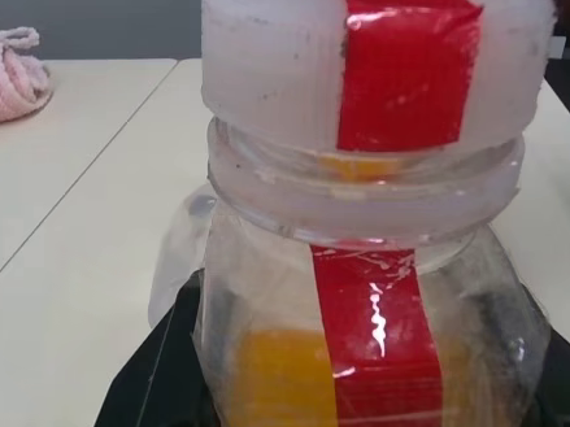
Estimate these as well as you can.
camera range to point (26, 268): 31.5 cm
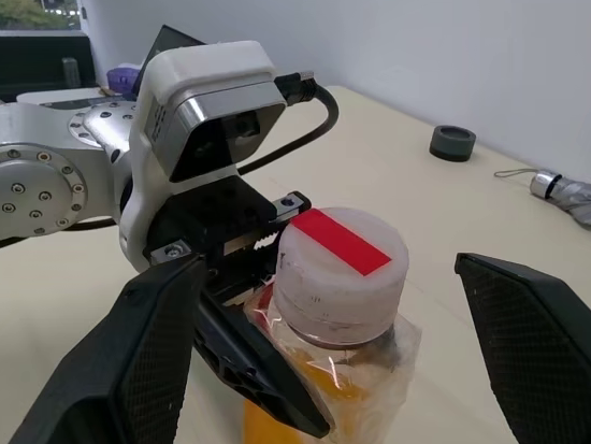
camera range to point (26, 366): 28.6 cm
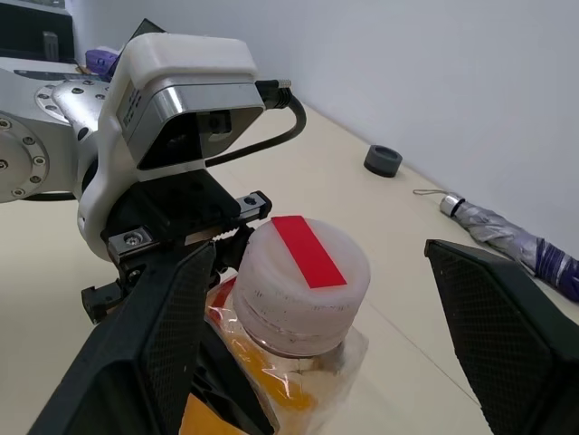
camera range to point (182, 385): 7.3 cm
